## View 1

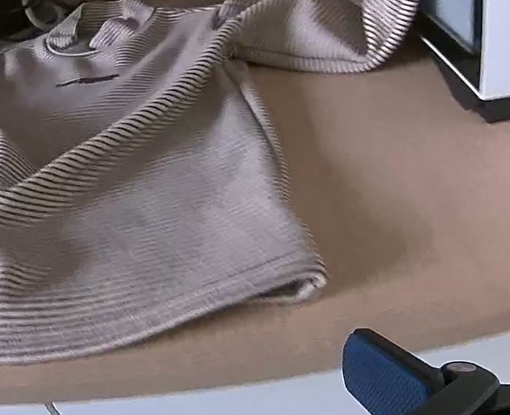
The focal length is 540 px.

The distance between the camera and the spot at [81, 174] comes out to 31 cm.
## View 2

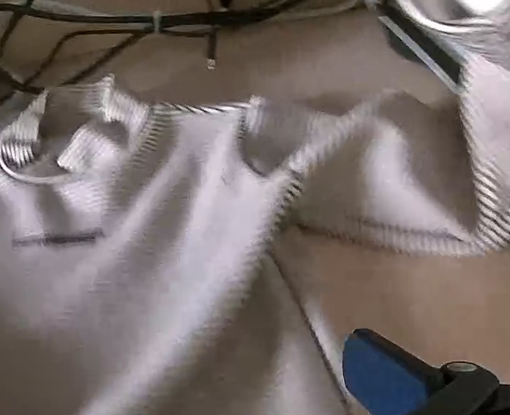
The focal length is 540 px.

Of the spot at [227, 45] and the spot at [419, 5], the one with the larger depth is the spot at [227, 45].
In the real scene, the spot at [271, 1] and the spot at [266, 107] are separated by 16 cm, point to point.
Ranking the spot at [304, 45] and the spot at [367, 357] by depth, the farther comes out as the spot at [304, 45].
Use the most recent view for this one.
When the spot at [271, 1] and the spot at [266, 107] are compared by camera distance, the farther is the spot at [271, 1].
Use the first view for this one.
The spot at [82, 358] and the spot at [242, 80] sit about 23 cm from each other.
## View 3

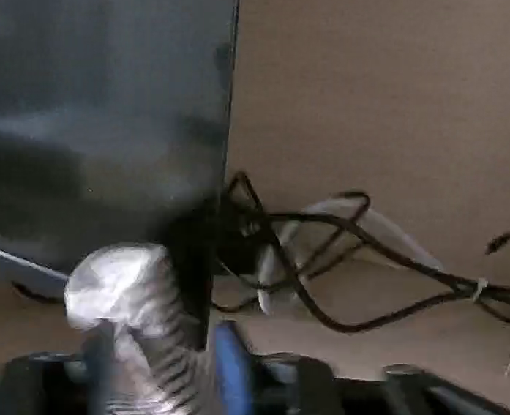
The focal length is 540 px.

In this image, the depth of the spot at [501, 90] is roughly 36 cm.
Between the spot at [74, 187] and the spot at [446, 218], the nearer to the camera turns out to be the spot at [74, 187].
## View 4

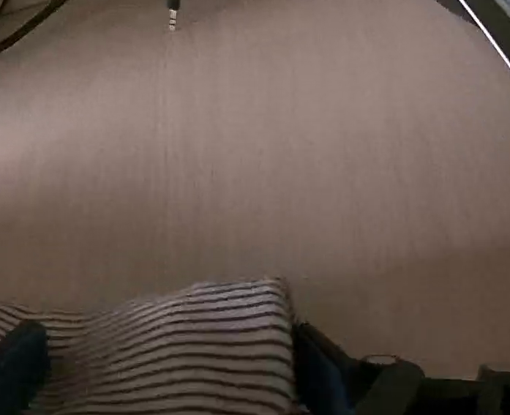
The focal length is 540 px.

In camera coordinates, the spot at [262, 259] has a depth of 19 cm.
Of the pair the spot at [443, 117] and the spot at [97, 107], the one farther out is the spot at [97, 107].
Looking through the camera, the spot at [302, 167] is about 22 cm away.
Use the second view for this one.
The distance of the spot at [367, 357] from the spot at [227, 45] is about 39 cm.
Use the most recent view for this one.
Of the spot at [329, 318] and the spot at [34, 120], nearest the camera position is the spot at [329, 318].
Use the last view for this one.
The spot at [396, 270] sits 18 cm from the camera.
